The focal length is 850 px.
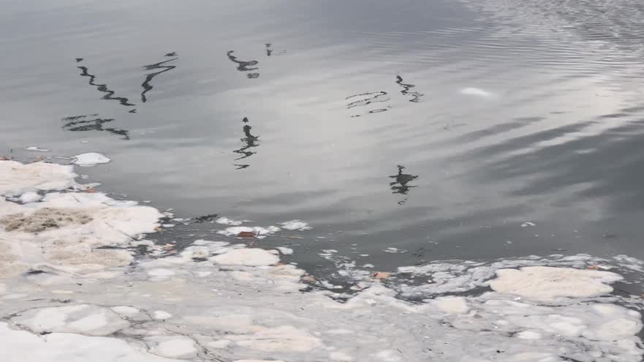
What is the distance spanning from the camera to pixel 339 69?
409 inches

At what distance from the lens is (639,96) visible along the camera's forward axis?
9.09 metres

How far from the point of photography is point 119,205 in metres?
6.70

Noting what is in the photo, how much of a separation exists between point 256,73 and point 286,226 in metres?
4.25

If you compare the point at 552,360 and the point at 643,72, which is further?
the point at 643,72

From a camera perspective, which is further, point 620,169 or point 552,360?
point 620,169

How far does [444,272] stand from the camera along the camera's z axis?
226 inches

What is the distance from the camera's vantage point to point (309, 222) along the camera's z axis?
21.2 feet

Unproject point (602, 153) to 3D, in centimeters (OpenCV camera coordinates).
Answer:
(254, -25, 766)

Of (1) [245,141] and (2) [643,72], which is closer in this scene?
(1) [245,141]

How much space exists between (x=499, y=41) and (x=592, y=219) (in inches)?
216

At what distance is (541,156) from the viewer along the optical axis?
7.61 meters

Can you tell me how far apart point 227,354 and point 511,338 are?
1.60 m

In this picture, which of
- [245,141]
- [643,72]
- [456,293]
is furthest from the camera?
[643,72]

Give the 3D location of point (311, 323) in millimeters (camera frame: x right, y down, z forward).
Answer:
(-59, 826, 4930)

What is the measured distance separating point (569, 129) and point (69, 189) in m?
4.71

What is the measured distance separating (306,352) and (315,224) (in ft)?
6.48

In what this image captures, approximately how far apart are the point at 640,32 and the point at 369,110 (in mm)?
4899

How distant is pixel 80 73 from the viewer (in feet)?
35.0

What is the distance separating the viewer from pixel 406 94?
937 cm

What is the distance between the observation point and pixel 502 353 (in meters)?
4.63

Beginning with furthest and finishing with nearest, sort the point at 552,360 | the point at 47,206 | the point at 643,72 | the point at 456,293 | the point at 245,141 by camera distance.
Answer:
the point at 643,72
the point at 245,141
the point at 47,206
the point at 456,293
the point at 552,360

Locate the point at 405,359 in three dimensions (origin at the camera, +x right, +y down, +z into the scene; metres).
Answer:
(0.44, 0.95, 4.53)
